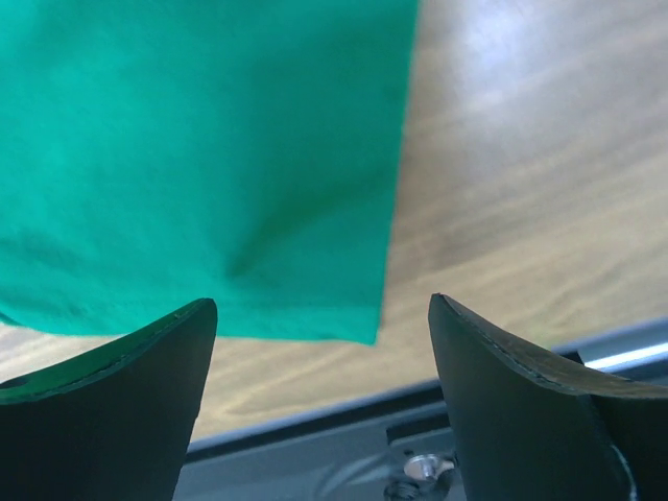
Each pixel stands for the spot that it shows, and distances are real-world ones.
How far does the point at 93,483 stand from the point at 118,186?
9.7 cm

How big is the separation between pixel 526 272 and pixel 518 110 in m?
0.07

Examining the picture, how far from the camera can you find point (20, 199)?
0.14 m

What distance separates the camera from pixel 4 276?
0.530 feet

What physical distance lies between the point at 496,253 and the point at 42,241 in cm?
17.2

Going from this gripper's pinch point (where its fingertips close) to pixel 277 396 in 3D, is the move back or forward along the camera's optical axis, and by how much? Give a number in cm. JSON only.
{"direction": "forward", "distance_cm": 6.8}

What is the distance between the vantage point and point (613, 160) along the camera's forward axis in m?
0.14

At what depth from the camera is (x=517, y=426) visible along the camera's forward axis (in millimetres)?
78

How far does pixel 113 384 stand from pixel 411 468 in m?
0.23

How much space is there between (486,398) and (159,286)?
130mm

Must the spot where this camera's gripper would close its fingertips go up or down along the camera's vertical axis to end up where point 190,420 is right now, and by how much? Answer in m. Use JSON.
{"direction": "down", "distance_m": 0.030}

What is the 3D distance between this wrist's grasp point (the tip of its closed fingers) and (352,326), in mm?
38

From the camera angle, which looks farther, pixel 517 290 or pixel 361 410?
pixel 361 410

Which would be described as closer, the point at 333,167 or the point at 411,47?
the point at 411,47

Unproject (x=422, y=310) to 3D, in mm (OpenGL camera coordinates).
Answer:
(37, -25, -178)

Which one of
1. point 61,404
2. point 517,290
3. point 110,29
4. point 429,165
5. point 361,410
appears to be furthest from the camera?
point 361,410

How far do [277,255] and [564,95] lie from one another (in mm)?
109

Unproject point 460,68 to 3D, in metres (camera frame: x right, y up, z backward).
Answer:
(0.036, 0.053, -0.118)

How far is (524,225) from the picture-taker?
151 mm

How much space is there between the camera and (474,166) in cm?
13.7

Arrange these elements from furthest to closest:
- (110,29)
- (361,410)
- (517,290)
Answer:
1. (361,410)
2. (517,290)
3. (110,29)

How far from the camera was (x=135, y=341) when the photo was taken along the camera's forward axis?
9.9cm

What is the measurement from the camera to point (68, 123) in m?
0.13

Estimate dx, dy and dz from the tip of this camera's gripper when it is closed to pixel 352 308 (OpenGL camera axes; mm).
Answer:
(12, -4, -28)

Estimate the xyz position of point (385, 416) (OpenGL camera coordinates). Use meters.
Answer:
(0.027, -0.089, -0.224)

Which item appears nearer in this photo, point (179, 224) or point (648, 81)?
point (648, 81)

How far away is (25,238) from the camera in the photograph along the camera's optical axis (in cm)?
15.2
